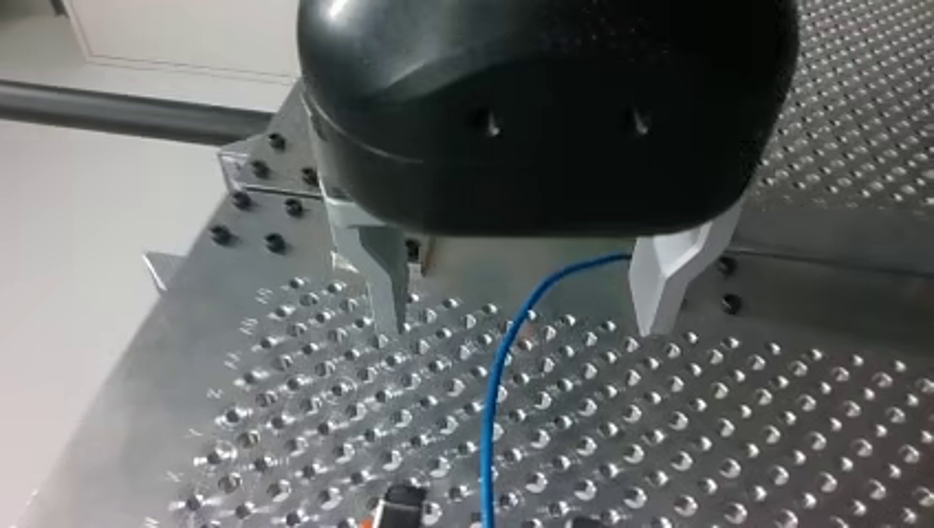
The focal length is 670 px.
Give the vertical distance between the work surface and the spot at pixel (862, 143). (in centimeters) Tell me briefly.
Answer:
It's 0.0cm up.
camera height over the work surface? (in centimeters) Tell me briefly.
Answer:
It's 25.2cm up.
